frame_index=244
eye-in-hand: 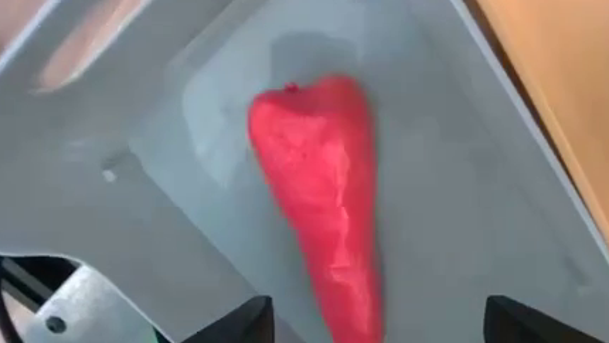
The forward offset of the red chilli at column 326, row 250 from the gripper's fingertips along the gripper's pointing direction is 2.7 inches.
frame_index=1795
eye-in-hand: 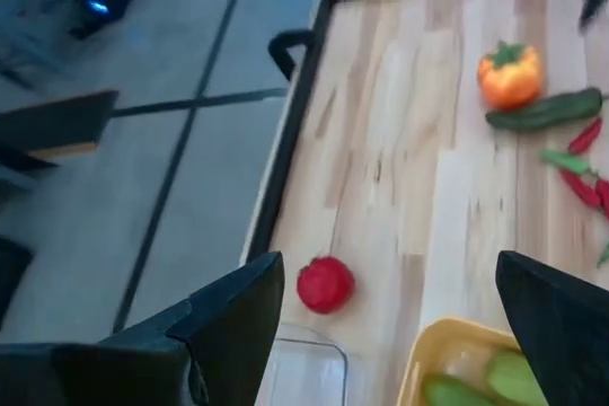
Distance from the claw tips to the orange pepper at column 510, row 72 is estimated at 15.9 inches.
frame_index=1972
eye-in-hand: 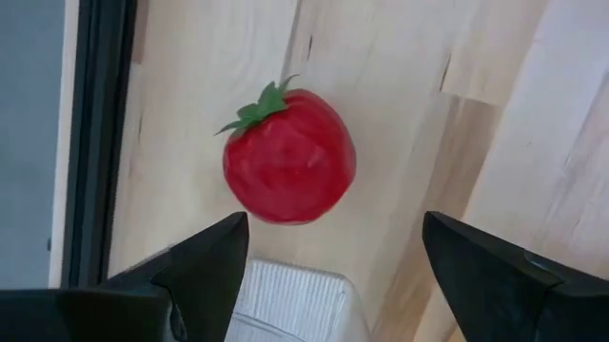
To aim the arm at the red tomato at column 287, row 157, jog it 0.7 inches left and 0.7 inches up.
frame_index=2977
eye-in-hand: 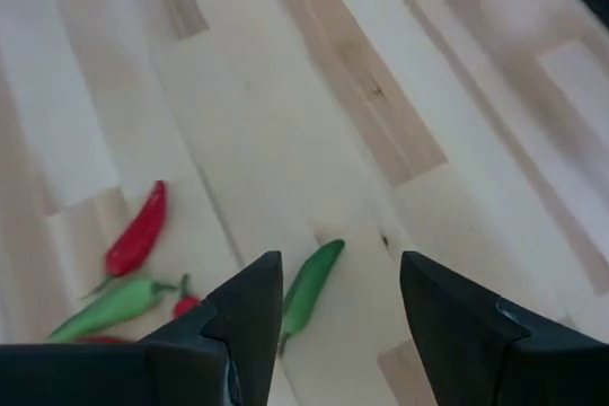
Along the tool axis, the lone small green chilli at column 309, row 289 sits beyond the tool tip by 2.4 inches.
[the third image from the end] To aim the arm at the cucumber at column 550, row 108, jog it 8.6 inches right and 0.7 inches up.
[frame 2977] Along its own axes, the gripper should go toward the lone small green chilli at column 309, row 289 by 0.4 inches left and 1.8 inches down.
